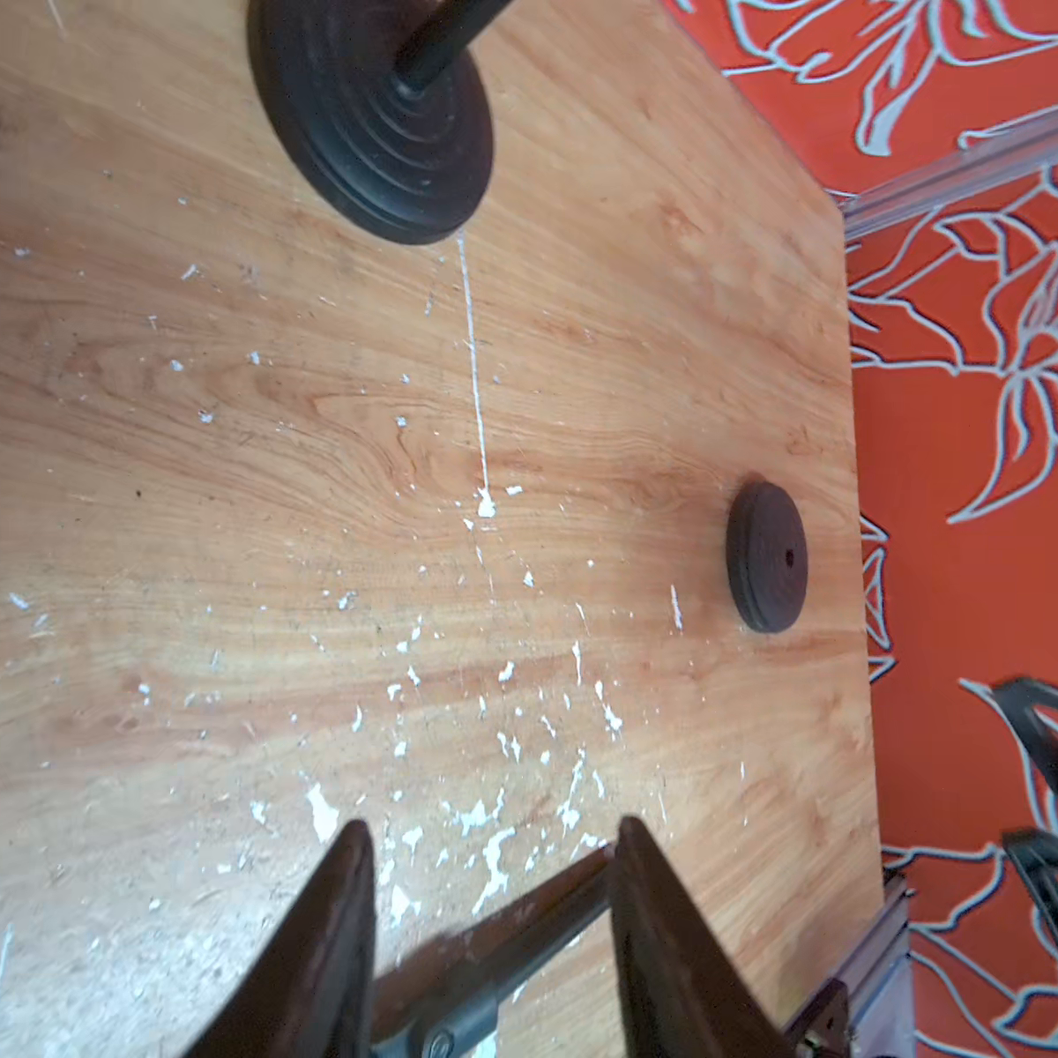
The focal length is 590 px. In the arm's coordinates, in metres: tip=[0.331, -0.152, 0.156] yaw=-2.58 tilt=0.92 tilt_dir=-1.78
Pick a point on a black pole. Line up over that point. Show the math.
Black pole: at (436, 49)
Spot straight below the gripper: (208, 721)
Error right in the picture ≈ 0.055 m
Error up in the picture ≈ 0.238 m
Picture right, in the arm's axes = (cos(yaw), sin(yaw)) = (cos(-2.58), sin(-2.58)) = (-0.846, -0.533)
Picture up, in the arm's axes = (-sin(yaw), cos(yaw)) = (0.533, -0.846)
Move = error right × picture right + error up × picture up = 0.055 × (-0.846, -0.533) + 0.238 × (0.533, -0.846) = (0.080, -0.231) m
Goal = tip + move = (0.331, -0.152) + (0.080, -0.231) = (0.411, -0.383) m
Length of the move = √(0.080² + (-0.231)²) = 0.244 m
Lined up before the move (within 0.02 m)? 0.244 ≥ 0.02, so no
